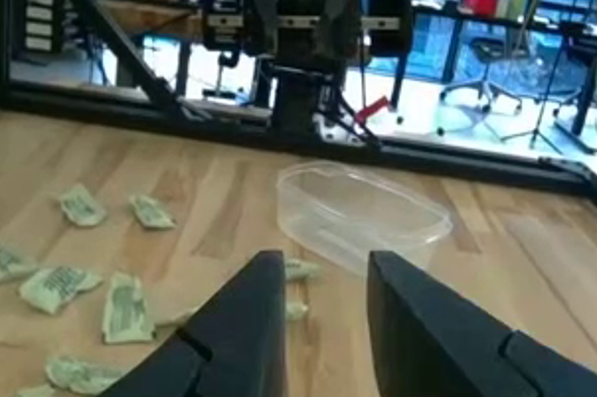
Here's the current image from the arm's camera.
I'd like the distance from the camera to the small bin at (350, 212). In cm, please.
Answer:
56.0cm
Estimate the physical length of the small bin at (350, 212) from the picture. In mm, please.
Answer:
140mm
